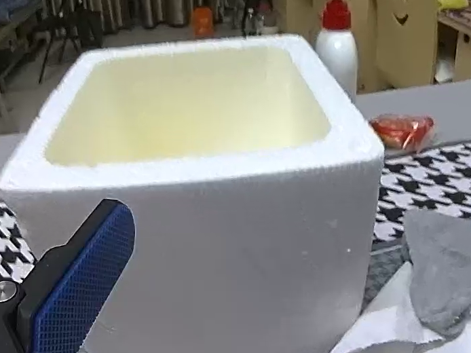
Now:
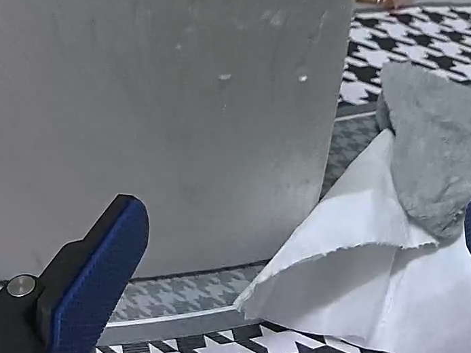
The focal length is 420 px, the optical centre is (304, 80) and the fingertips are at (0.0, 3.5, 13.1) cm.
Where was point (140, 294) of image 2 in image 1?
out of view
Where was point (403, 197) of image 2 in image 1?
[417, 310]
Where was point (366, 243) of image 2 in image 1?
[392, 340]
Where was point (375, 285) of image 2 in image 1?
out of view
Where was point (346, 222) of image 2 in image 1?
[378, 327]
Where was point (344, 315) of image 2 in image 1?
out of view
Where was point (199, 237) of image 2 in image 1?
[277, 340]
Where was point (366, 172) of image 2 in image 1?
[391, 294]
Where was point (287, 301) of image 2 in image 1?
out of view
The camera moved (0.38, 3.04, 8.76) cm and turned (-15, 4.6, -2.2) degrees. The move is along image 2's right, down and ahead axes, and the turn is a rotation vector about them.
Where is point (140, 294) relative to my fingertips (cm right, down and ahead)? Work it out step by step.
Same point in image 1: out of view, so can't triangulate
Depth by eye ≈ 16.0 cm
Right of the camera ≈ -7.4 cm
Down from the camera ≈ 9.6 cm
Offset = (right, down, depth) - fingertips = (-7.4, 9.6, 16.0) - (0.0, 3.5, 13.1) = (-7.4, 6.1, 2.9) cm
Would the fingertips close on that exact spot? no
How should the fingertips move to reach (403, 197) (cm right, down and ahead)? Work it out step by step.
Same point in image 1: (417, 310)
Lens distortion: too large to triangulate
Depth by eye ≈ 17.8 cm
Right of the camera ≈ 4.4 cm
Down from the camera ≈ 5.2 cm
Offset = (right, down, depth) - fingertips = (4.4, 5.2, 17.8) - (0.0, 3.5, 13.1) = (4.4, 1.7, 4.7) cm
Would the fingertips close on that exact spot? no
